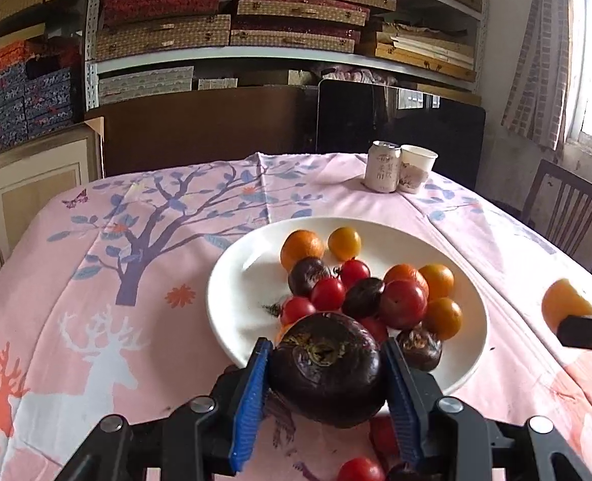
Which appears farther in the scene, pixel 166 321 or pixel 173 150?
pixel 173 150

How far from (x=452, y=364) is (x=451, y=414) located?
0.584ft

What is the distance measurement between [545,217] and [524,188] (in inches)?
25.98

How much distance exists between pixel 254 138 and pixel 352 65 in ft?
1.894

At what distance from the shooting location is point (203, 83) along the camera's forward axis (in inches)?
44.09

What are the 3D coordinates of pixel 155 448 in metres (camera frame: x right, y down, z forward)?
(-0.038, 0.052, 0.061)

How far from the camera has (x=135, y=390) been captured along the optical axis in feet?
0.652

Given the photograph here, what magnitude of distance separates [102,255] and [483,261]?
0.514 meters

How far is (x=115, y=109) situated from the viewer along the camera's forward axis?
3.267ft

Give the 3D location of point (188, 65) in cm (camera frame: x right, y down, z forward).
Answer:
(-46.3, -74.3, 111.1)

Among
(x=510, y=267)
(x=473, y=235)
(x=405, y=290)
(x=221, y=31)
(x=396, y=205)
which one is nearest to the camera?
(x=405, y=290)

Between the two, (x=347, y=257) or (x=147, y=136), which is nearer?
(x=347, y=257)

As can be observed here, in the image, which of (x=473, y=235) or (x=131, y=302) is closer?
(x=131, y=302)

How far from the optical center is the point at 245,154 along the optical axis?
48.48 inches

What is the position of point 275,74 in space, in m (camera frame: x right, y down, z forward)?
(-0.103, -0.722, 1.215)

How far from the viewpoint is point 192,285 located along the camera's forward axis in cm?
31.1

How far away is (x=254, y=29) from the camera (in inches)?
41.07

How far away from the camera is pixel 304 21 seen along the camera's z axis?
42.45 inches

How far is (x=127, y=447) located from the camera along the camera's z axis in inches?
2.30

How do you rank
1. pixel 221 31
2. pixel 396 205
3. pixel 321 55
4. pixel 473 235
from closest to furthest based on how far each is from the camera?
1. pixel 473 235
2. pixel 396 205
3. pixel 221 31
4. pixel 321 55

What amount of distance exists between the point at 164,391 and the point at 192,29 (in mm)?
1217

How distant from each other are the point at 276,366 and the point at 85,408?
0.190 metres

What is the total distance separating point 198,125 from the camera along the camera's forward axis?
1.133m
